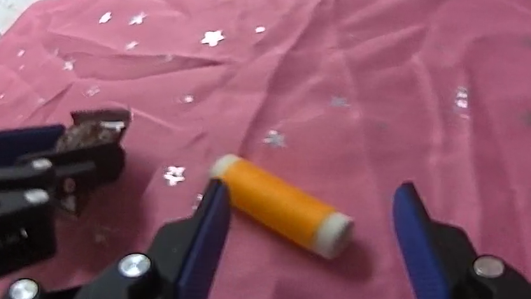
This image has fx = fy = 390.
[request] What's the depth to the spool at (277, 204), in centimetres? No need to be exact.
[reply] 13 cm
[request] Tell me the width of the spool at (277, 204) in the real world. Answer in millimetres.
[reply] 18 mm
